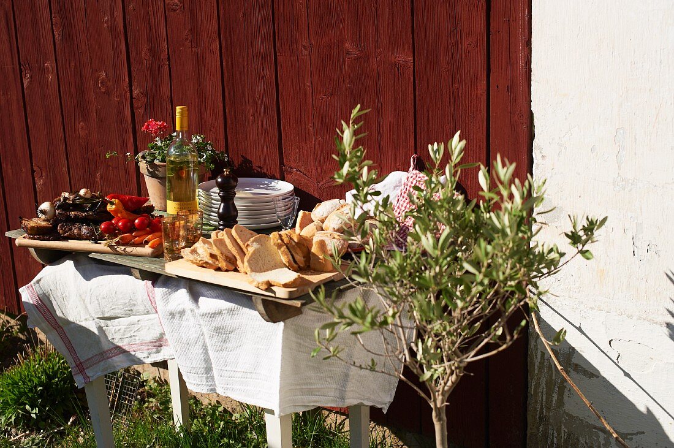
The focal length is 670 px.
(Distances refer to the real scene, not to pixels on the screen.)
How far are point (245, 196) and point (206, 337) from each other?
0.66 metres

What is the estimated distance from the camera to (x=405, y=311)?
2127 mm

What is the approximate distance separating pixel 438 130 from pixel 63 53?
7.68 feet

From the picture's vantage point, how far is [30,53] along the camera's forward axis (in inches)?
154

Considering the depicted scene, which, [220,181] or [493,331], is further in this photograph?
[220,181]

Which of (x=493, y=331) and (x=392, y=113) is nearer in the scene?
(x=493, y=331)

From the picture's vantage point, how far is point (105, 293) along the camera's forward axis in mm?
2441

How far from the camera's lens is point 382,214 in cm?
168

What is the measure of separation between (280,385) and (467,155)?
105 cm

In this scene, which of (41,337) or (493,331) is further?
(41,337)

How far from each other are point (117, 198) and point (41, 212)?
12.0 inches

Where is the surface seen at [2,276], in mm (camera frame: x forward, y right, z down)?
(4539, -2269, 354)

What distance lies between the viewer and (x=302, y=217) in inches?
93.3

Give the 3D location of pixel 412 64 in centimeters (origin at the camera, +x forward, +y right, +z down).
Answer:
(248, 28, -59)

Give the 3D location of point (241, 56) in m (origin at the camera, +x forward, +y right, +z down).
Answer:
(2.98, -0.42, -0.75)

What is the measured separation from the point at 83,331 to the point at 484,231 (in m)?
1.78

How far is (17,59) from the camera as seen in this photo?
398 cm

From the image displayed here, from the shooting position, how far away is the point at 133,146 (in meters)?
3.51

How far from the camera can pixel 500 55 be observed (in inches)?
88.6

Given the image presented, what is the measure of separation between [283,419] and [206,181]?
1.24 m

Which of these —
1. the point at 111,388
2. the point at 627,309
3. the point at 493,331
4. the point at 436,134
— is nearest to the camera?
the point at 493,331

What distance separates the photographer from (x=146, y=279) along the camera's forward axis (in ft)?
7.51

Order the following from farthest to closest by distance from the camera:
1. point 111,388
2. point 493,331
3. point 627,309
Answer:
1. point 111,388
2. point 627,309
3. point 493,331
